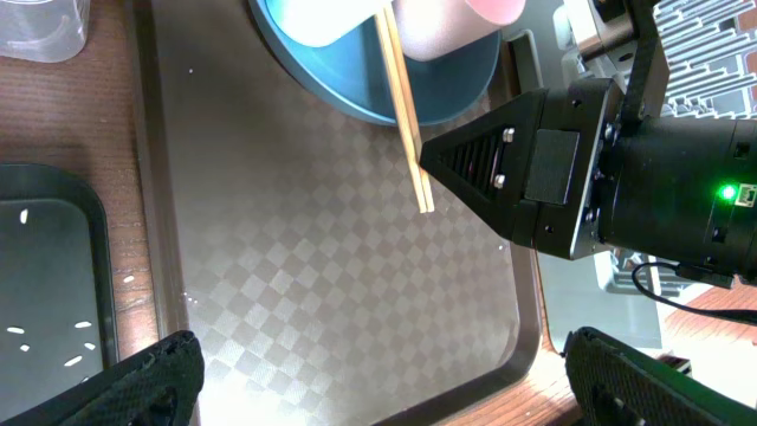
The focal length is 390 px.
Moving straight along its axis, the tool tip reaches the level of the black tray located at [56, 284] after 8.0 cm.
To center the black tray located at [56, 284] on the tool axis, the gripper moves 15.9 cm to the left and 4.1 cm down.
